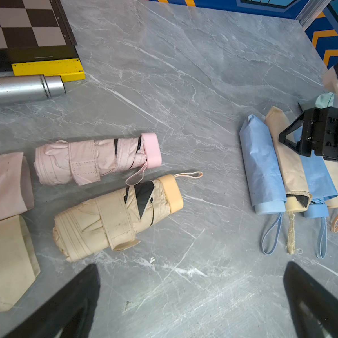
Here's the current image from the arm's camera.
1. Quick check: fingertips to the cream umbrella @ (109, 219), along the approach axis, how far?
Something like 11.4cm.
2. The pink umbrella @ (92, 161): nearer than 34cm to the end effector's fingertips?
Yes.
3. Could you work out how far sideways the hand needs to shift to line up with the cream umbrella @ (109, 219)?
Estimate: 10.0cm left.
